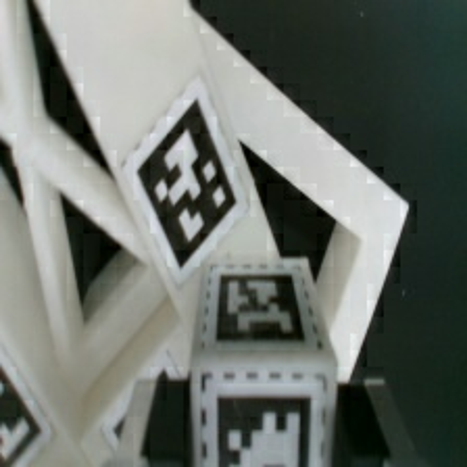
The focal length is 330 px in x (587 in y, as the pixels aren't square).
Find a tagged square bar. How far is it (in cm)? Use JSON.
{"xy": [259, 351], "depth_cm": 6.8}
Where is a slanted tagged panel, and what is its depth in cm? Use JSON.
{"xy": [192, 184], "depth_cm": 9.8}
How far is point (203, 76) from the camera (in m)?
0.093
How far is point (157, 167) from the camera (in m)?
0.096
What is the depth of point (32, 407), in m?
0.105
